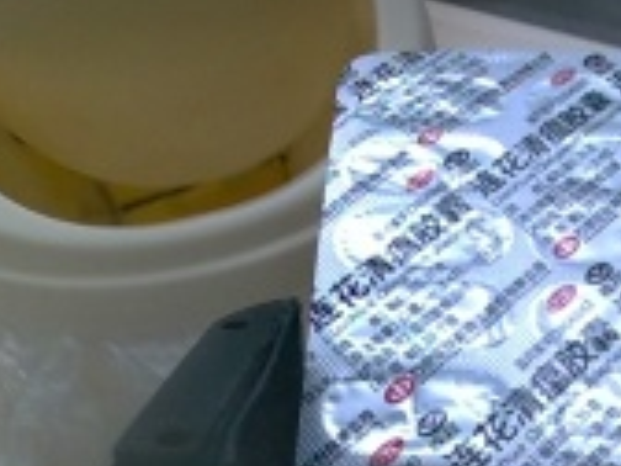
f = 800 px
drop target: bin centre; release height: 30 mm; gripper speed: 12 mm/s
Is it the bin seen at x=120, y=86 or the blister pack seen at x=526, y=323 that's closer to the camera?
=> blister pack
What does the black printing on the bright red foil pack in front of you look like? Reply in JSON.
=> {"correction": "the foil pack is silver, not bright red", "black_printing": "Chinese characters"}
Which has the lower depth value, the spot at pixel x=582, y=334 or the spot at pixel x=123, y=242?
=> spot at pixel x=582, y=334
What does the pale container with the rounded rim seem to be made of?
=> It seems to be made of plastic.
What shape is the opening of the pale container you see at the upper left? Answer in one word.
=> Round
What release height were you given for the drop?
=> 30 mm
